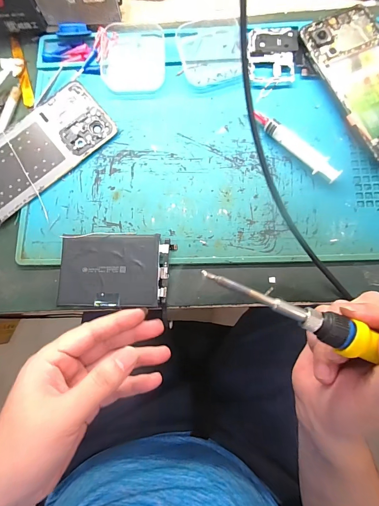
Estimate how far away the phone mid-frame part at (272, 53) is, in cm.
29.0
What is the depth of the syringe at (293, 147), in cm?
26.8
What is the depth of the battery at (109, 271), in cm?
25.8
